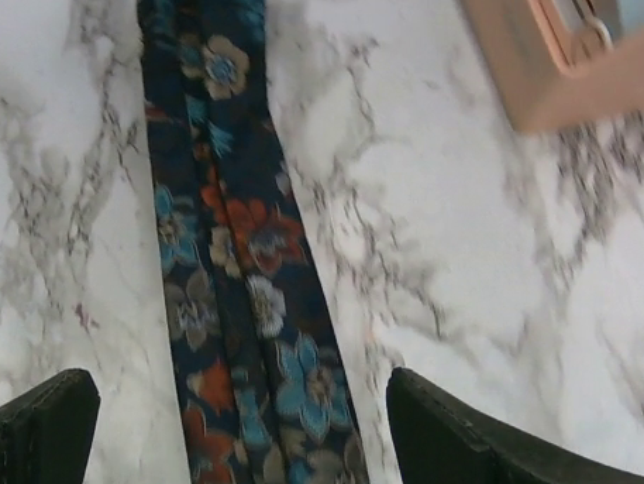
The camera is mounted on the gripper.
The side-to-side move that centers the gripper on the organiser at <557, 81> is 12.1cm right.
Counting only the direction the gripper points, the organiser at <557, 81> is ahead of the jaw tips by 12.1cm.
